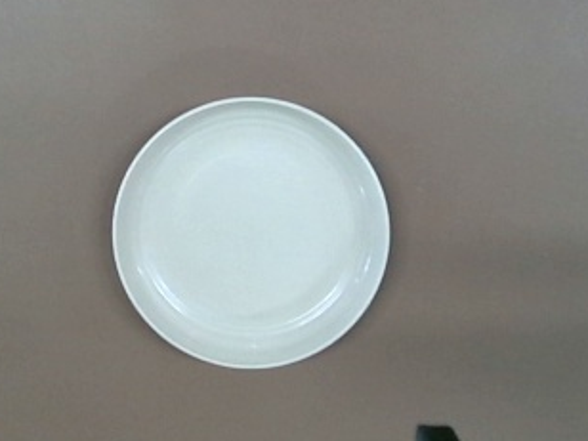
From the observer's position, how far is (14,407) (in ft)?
1.883

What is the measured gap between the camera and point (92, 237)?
0.550 meters

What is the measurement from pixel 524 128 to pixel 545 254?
0.096m

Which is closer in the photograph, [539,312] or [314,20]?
[314,20]

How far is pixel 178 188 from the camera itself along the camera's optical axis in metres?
0.538

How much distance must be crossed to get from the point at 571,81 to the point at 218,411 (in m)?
0.361

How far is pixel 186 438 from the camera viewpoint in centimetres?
58.2

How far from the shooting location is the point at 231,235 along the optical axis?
54.7 centimetres

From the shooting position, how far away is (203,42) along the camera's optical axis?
0.525 meters

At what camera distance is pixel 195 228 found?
0.545 m

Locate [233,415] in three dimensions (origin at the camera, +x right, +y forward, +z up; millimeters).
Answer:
(-47, 579, -150)

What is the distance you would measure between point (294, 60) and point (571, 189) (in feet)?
0.737

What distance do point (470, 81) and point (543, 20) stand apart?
67 millimetres

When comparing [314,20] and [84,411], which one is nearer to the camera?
[314,20]

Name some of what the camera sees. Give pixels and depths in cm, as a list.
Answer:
- beige plate [251,231]: 54.7 cm

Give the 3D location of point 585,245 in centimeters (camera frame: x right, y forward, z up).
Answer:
(21.5, 56.1, -1.8)

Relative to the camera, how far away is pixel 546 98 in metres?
0.540
